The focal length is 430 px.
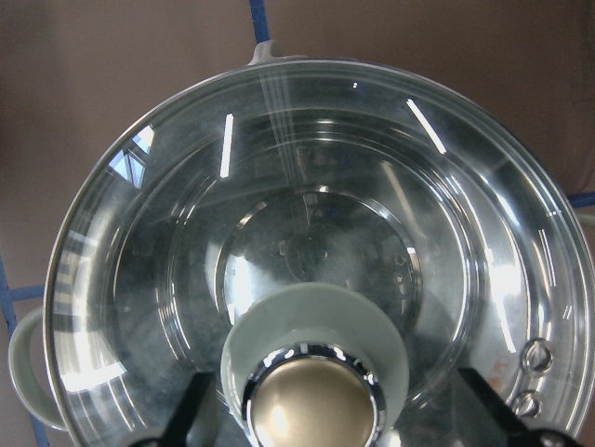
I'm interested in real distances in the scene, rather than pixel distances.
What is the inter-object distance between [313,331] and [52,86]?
294mm

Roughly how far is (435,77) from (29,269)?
0.340 m

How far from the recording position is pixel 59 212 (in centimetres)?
33.0

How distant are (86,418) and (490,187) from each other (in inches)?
8.32

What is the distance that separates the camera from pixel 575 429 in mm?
179

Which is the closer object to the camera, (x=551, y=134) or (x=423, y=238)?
(x=423, y=238)

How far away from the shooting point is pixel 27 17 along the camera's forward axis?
0.312m

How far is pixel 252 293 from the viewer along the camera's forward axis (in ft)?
0.930

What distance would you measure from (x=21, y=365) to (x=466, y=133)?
0.242 metres

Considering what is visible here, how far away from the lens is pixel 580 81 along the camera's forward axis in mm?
293

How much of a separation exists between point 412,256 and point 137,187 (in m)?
0.170

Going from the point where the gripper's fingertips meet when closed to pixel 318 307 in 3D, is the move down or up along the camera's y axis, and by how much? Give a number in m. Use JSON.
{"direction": "up", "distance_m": 0.030}

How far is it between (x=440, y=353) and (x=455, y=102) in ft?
0.551

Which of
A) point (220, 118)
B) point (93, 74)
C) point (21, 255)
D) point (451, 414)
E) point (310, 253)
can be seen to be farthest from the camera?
point (21, 255)

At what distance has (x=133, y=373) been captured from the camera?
21.8cm

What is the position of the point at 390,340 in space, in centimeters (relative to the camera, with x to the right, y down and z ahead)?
(3.1, 4.3, 15.3)

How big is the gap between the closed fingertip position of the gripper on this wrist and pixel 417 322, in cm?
13.5

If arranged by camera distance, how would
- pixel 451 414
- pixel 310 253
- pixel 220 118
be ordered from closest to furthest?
1. pixel 220 118
2. pixel 451 414
3. pixel 310 253

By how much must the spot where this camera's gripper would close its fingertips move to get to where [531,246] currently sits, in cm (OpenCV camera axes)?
(8.9, -4.9, 2.8)

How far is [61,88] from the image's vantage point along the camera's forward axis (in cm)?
31.7

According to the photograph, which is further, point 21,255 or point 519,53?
point 21,255

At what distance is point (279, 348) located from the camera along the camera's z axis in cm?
13.4

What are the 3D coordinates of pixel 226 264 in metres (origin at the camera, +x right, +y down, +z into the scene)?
(-0.049, 0.028, 0.276)

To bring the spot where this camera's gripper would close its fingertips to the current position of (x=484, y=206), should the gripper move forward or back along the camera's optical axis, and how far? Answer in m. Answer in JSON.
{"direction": "forward", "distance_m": 0.044}

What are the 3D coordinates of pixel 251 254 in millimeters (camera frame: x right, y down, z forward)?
(-34, 22, 280)

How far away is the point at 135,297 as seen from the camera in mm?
224

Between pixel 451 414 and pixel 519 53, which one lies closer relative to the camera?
pixel 451 414
